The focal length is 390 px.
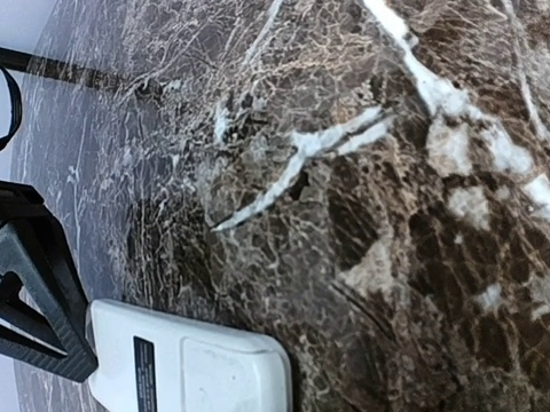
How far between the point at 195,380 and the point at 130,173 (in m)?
0.120

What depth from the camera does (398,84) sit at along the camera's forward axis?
0.303ft

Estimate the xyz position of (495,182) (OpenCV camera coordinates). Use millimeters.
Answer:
(46, -5, 74)

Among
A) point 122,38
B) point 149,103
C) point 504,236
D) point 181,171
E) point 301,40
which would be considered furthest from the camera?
point 122,38

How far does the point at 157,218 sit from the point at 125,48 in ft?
0.414

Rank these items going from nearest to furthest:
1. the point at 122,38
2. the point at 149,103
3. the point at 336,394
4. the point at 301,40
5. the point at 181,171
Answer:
the point at 336,394 → the point at 301,40 → the point at 181,171 → the point at 149,103 → the point at 122,38

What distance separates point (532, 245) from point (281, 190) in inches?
2.80

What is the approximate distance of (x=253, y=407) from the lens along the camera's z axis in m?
0.090

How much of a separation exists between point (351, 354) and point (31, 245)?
5.40 inches

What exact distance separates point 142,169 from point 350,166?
11.7 cm

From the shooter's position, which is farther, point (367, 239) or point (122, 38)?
point (122, 38)

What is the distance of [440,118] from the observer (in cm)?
8.4

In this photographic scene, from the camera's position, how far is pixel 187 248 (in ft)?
0.484

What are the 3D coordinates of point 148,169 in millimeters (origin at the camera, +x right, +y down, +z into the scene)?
(-59, -17, 177)

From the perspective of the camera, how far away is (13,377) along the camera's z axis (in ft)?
1.506

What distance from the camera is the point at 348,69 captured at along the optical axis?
0.339 feet

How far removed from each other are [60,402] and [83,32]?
33.1 cm

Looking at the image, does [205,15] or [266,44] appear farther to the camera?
[205,15]

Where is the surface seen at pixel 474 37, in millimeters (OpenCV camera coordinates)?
(47, -40, 78)

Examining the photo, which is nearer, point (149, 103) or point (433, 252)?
point (433, 252)

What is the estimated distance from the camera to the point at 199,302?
138mm

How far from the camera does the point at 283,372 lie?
0.094m

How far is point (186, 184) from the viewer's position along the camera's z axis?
0.502 ft
